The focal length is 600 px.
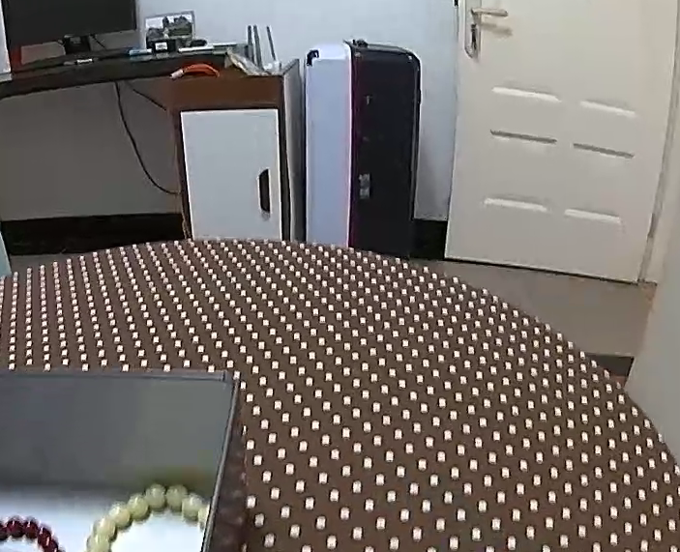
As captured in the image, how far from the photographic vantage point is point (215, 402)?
0.727 feet

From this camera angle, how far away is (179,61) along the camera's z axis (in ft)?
5.24

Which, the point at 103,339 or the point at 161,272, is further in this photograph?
the point at 161,272

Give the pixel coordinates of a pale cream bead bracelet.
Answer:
(141, 509)

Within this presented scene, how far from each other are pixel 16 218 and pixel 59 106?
1.861 ft

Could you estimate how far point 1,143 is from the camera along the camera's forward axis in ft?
7.14

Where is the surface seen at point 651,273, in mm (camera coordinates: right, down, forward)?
(1284, -72, 2225)

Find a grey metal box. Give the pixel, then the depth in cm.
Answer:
(73, 437), 22.8 cm

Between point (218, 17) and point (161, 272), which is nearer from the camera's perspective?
point (161, 272)

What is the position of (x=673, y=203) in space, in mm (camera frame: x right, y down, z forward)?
(1325, -346, 2097)

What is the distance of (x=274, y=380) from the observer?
33.2 centimetres

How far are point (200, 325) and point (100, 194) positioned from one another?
2.13 metres

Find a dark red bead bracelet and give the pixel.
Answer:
(22, 532)

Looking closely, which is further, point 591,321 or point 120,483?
point 591,321

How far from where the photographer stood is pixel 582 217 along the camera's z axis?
2.16 m

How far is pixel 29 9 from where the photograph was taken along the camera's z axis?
1845mm

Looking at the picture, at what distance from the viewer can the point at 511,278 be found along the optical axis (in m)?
2.20

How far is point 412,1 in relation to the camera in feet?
6.41

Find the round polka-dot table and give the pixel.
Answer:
(469, 447)

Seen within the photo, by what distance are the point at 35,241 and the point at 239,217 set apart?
48.45 inches

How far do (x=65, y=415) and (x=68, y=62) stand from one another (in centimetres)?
193.3
